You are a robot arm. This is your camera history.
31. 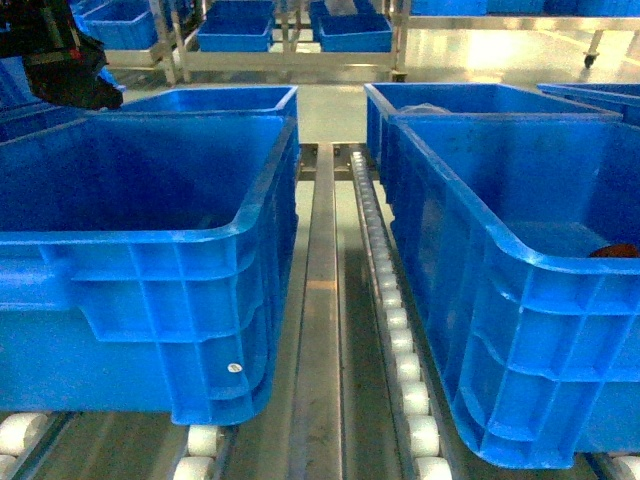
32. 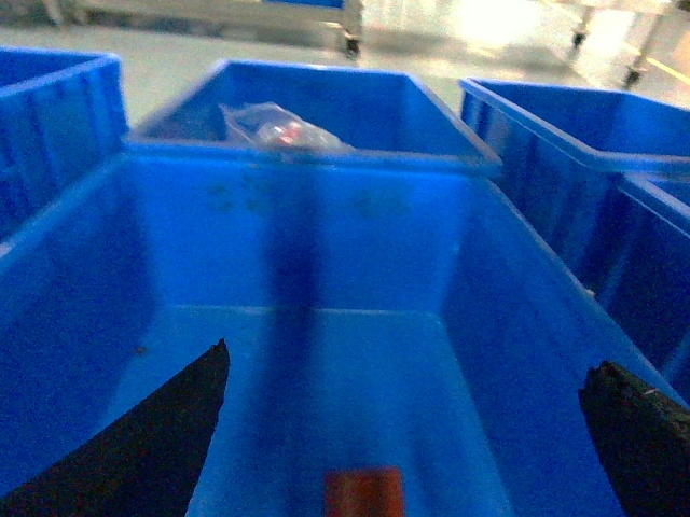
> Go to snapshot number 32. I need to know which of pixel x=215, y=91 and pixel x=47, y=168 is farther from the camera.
pixel x=215, y=91
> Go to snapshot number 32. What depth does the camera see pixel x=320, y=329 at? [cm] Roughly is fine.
43 centimetres
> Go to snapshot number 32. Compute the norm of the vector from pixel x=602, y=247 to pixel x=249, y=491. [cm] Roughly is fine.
42 centimetres
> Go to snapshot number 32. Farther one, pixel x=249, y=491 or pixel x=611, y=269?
pixel x=611, y=269
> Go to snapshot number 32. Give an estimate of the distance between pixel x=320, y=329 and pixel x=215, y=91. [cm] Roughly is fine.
43 centimetres
